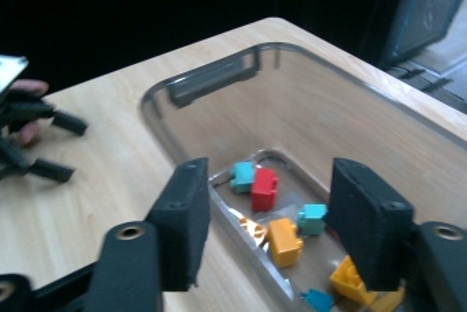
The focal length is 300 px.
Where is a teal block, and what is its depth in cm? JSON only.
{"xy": [311, 218], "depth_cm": 26.6}
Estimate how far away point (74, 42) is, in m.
0.902
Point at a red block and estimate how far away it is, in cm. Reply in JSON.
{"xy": [264, 188], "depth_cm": 28.9}
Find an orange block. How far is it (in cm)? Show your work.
Location: (285, 241)
Edge pixels: (280, 220), (291, 266)
Span in pixels = sqrt((291 - 280)^2 + (266 - 220)^2) = 47 px
Real span ≈ 4.2 cm
Distance = focal length * real span / span in pixels = 300 * 4.2 / 47 = 26.8 cm
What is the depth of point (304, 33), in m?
0.571
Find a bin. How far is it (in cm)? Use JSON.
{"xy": [217, 75], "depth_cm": 27.4}
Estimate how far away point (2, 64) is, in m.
0.295
